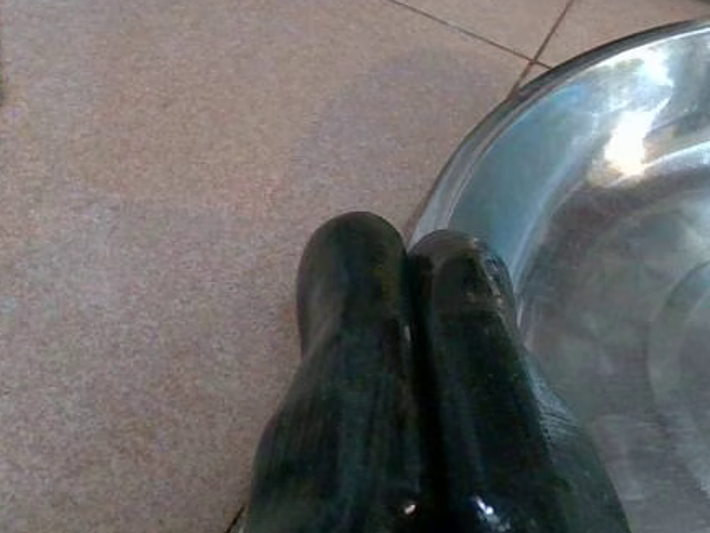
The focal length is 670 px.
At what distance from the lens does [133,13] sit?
18.7cm

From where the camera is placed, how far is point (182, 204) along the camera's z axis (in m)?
0.143

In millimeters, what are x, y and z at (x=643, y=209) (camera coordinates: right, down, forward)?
(72, -14, 162)

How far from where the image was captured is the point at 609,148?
0.534 ft

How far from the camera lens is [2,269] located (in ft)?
0.408

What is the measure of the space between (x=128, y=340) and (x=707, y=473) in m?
0.106

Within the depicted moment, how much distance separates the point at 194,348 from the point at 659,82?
0.130m

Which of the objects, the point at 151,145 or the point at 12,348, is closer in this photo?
the point at 12,348

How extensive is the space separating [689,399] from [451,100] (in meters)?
0.104

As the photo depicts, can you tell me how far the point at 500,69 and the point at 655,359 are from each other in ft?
0.366

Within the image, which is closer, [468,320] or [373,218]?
[468,320]

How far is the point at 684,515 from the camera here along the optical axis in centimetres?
11.0

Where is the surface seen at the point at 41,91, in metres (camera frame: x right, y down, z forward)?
(-0.077, -0.043, 0.158)

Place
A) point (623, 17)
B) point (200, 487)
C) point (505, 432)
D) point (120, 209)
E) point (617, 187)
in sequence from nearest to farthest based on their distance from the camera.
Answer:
point (505, 432) → point (200, 487) → point (120, 209) → point (617, 187) → point (623, 17)

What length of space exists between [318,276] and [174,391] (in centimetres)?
3.8

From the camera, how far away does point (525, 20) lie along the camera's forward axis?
233 millimetres

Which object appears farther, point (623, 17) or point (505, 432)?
point (623, 17)

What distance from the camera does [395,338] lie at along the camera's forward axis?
0.071 m

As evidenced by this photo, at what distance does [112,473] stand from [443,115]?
0.126 m

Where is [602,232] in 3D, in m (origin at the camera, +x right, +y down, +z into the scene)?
(0.059, -0.008, 0.156)

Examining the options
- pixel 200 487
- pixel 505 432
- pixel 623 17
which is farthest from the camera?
pixel 623 17

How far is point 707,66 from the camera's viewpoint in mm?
165

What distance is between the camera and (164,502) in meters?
0.103
